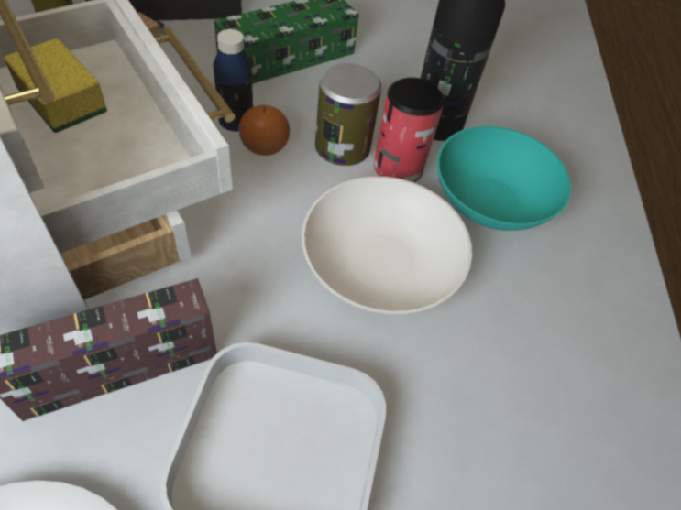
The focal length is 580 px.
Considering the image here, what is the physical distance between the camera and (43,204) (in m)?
0.549

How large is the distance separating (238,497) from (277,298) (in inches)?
8.13

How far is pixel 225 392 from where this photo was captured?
559 mm

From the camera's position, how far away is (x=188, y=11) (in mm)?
897

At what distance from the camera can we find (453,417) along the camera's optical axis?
569mm

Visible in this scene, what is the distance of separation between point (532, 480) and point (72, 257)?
0.510 metres

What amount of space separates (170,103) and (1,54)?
0.743 feet

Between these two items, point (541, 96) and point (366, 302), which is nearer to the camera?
point (366, 302)

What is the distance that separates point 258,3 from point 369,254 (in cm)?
52.9

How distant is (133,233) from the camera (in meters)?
0.639

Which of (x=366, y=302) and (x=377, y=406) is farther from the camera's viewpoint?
(x=366, y=302)

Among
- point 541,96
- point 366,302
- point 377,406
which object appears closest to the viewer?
point 377,406

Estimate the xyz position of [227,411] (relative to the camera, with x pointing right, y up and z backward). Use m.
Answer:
(-0.106, -0.148, -0.549)

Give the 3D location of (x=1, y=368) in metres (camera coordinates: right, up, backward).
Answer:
(-0.271, -0.091, -0.464)

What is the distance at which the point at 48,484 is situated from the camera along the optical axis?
48.0 centimetres

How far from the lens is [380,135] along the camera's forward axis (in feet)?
2.309

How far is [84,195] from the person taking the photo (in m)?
0.497

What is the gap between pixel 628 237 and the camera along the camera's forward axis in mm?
726

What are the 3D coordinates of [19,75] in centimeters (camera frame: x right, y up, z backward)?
(-32.9, 18.4, -59.3)

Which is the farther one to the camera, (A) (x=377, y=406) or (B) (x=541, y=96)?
(B) (x=541, y=96)

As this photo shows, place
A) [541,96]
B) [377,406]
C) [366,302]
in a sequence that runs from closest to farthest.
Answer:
[377,406] → [366,302] → [541,96]

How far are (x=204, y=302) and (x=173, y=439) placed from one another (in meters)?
0.131

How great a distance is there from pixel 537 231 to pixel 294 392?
36.5 cm
